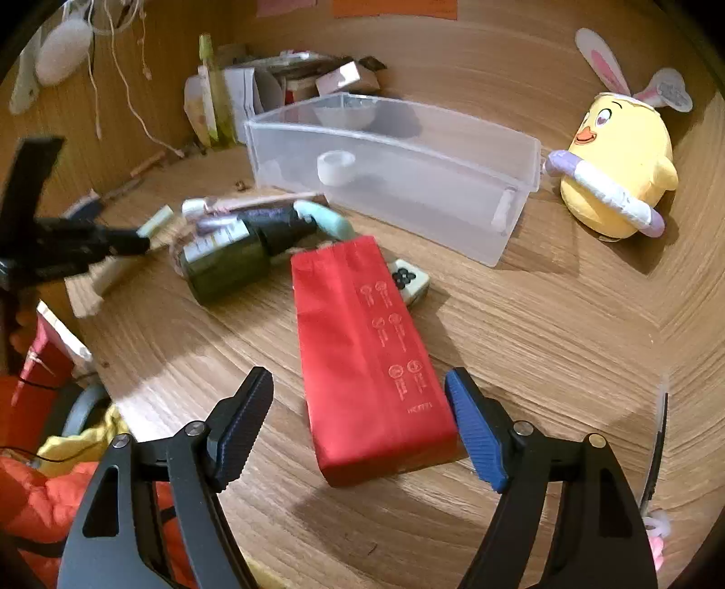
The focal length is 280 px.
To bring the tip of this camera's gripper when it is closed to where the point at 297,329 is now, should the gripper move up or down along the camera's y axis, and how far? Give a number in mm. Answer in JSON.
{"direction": "up", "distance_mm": 20}

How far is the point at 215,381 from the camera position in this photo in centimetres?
13.7

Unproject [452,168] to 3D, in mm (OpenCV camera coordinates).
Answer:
(59, -83, 155)

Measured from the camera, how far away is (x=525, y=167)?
0.24 metres

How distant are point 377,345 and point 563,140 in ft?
1.34

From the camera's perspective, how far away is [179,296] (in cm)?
17.7

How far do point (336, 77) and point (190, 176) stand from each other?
0.26 m

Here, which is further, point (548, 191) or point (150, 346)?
point (548, 191)

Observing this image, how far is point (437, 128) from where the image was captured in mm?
271

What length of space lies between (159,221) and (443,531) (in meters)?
0.31

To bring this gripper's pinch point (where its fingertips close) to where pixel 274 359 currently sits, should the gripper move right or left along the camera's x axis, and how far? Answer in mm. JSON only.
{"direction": "left", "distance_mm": 47}

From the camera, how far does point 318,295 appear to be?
0.14 meters

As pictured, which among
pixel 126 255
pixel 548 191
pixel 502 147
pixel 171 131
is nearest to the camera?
pixel 126 255

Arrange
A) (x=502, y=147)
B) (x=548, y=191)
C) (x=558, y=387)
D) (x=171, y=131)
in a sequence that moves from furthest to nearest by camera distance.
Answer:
(x=171, y=131) > (x=548, y=191) > (x=502, y=147) > (x=558, y=387)

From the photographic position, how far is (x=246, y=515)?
0.09m

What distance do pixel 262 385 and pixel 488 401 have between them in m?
0.08

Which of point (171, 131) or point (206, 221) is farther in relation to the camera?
point (171, 131)

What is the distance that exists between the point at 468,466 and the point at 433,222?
0.16 metres

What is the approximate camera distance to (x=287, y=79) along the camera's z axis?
31.2cm

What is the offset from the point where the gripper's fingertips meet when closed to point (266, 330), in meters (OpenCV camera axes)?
(-0.055, -0.019, 0.030)

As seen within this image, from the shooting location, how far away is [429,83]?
1.045ft

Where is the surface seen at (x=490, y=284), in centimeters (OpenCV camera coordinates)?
(9.4, -1.1, 18.2)

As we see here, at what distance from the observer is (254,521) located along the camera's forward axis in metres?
0.09

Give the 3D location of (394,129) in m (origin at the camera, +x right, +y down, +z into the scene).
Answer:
(0.046, -0.213, 0.300)

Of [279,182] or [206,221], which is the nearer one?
[206,221]

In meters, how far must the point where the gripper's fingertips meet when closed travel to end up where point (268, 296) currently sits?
0.09

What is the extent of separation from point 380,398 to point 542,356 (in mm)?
114
